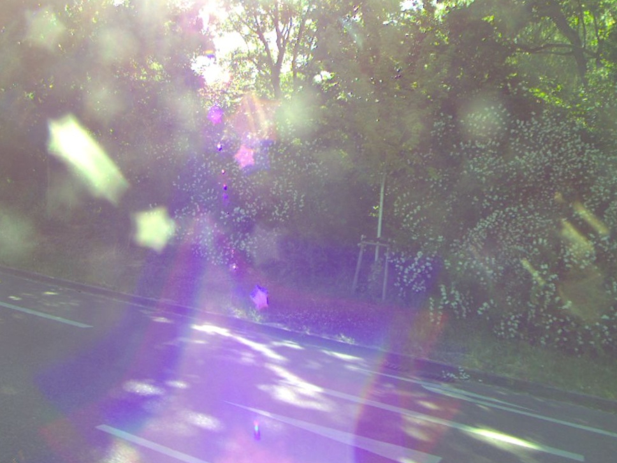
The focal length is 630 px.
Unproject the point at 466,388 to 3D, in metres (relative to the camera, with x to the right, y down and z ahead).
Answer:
(2.06, 2.01, 8.69)

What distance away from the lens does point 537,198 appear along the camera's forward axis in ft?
47.4

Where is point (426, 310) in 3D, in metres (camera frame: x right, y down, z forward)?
(2.29, 1.53, 12.92)

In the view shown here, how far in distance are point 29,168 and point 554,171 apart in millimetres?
20211

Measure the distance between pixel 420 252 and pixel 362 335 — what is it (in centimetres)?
276

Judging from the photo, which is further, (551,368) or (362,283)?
(362,283)

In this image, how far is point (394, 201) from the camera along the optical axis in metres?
16.8

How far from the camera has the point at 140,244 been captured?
16883 mm

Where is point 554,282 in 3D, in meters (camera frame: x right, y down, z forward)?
(4.18, 0.86, 11.52)

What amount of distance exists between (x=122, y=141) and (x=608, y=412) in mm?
18090

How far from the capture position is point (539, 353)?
1090 centimetres

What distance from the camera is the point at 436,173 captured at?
15689 mm

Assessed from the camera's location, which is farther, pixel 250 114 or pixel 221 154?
pixel 250 114

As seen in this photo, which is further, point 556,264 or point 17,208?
point 17,208

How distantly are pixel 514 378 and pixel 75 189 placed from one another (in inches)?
611

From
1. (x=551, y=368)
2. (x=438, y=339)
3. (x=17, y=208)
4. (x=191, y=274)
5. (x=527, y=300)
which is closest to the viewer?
(x=551, y=368)

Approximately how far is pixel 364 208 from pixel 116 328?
9611 mm

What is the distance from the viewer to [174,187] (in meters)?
17.3

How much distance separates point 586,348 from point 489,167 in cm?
480

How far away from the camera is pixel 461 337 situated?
11.6 meters

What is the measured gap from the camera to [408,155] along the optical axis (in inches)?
547

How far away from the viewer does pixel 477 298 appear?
548 inches

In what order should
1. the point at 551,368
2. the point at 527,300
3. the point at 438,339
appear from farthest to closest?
the point at 527,300 → the point at 438,339 → the point at 551,368
